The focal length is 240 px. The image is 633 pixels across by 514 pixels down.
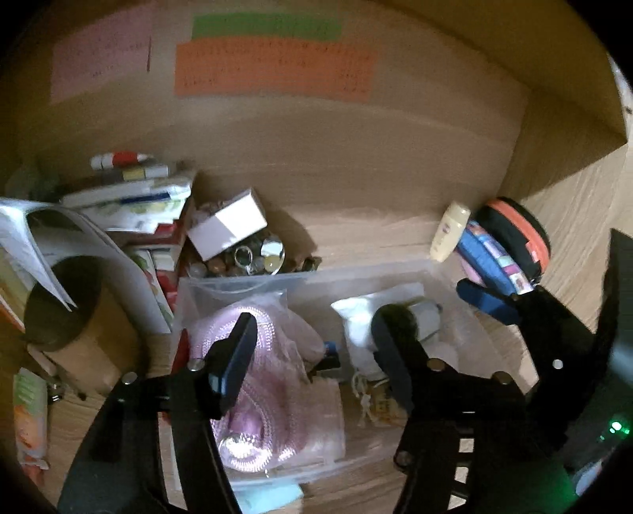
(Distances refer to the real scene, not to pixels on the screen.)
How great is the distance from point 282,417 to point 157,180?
0.654 feet

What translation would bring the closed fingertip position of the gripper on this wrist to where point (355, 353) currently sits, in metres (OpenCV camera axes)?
(0.034, 0.051, 0.072)

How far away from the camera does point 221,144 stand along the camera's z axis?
221 mm

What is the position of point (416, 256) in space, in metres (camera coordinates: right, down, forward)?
(0.164, -0.001, 0.376)

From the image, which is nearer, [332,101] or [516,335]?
[332,101]

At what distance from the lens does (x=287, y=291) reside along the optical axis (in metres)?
0.218

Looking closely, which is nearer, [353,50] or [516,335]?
[353,50]

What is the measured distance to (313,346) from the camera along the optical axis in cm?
19.0

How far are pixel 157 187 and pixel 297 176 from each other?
156 millimetres

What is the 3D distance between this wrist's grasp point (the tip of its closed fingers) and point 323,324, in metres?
0.128

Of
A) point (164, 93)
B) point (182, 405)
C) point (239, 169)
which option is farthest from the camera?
point (239, 169)

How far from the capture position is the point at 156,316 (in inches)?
7.85

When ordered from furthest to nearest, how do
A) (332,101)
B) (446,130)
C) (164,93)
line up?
1. (446,130)
2. (332,101)
3. (164,93)

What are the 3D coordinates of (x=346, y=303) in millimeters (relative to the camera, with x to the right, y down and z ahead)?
(29, 45, 228)

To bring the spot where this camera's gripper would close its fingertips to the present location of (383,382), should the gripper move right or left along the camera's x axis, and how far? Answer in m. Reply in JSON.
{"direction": "right", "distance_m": 0.058}

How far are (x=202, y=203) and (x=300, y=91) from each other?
16.4cm

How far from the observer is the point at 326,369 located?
8.01 inches

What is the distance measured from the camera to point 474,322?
0.188 meters

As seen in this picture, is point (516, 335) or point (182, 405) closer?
point (182, 405)

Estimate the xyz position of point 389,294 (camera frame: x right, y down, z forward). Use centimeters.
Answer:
(7.2, 3.8, 23.3)

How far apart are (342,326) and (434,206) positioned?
24.5 centimetres

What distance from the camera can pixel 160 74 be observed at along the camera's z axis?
0.149 m

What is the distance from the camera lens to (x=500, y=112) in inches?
10.02

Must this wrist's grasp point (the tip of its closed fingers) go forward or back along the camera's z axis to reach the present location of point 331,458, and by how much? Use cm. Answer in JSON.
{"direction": "back", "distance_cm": 2.0}

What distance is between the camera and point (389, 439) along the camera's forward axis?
162 mm

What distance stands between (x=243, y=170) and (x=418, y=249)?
0.991ft

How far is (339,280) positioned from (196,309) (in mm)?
129
